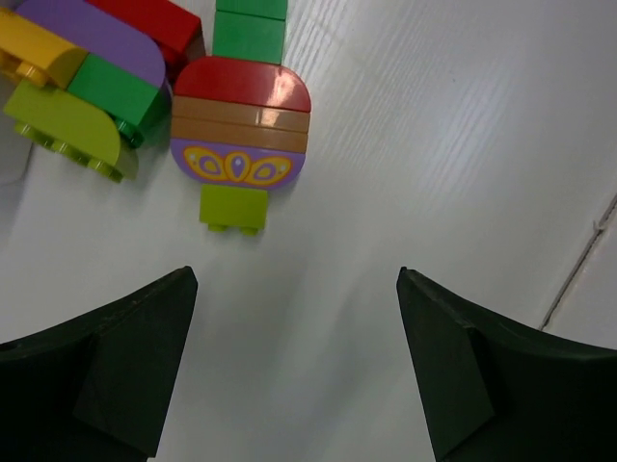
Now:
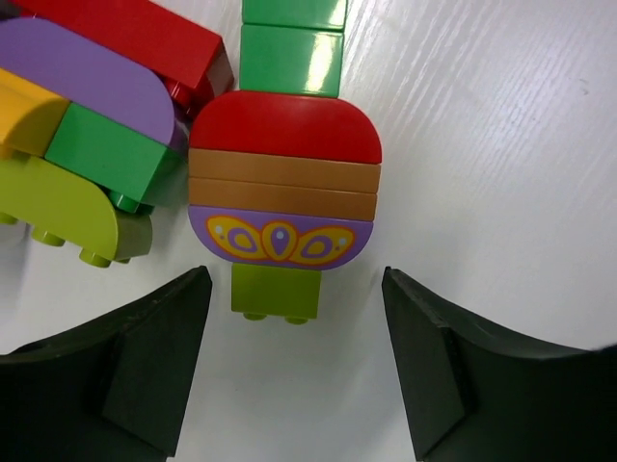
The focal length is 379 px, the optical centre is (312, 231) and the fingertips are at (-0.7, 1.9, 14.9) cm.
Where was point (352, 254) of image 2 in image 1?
[290, 178]
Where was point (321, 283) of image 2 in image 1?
[268, 201]
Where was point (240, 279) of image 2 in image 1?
[207, 196]
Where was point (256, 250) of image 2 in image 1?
[220, 173]
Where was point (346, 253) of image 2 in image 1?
[286, 177]
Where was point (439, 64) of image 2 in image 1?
[355, 54]
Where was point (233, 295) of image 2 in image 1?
[201, 209]
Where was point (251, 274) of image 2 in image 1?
[215, 193]
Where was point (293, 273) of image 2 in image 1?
[247, 192]
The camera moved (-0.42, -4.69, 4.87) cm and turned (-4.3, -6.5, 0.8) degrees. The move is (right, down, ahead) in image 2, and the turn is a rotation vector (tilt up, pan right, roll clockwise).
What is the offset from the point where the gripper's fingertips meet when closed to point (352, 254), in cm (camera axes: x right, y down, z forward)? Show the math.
In image 1: (290, 178)
Lens distortion: small
With the camera's turn undone = (290, 178) rotated by (4.3, 6.5, -0.8) degrees = (332, 149)
Shift in y = 149 - 254 = -105 px
Pixels from centre = 149 - 231 = -82 px
Depth = (focal length · move down - pixels from centre · move ahead) / shift = (379 · (-4.69) - (-82) · 4.87) / (-105) = (-1777.51 - (-399.34)) / (-105) = -1378.17 / (-105) = 13.1 cm
Right of the camera = (x - centre x) · depth / focal length = (352 - 312) · 13.1 / 379 = 1.4 cm
Down from the camera = (y - centre y) · depth / focal length = (254 - 231) · 13.1 / 379 = 0.8 cm
From the fingertips = (right, down, depth) - fingertips = (1.4, 0.8, 13.1) - (-0.7, 1.9, 14.9) = (2.1, -1.1, -1.8) cm
Between the fingers? no
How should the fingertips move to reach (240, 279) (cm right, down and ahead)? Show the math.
In image 1: (207, 196)
Lens distortion: small
With the camera's turn undone = (207, 196) rotated by (4.3, 6.5, -0.8) degrees = (251, 169)
Shift in y = 169 - 279 = -110 px
Pixels from centre = 169 - 231 = -62 px
Depth = (focal length · move down - pixels from centre · move ahead) / shift = (379 · (-4.69) - (-62) · 4.87) / (-110) = (-1777.51 - (-301.94)) / (-110) = -1475.57 / (-110) = 13.4 cm
Right of the camera = (x - centre x) · depth / focal length = (240 - 312) · 13.4 / 379 = -2.5 cm
Down from the camera = (y - centre y) · depth / focal length = (279 - 231) · 13.4 / 379 = 1.7 cm
From the fingertips = (right, down, depth) - fingertips = (-2.5, 1.7, 13.4) - (-0.7, 1.9, 14.9) = (-1.8, -0.2, -1.5) cm
Between the fingers? maybe
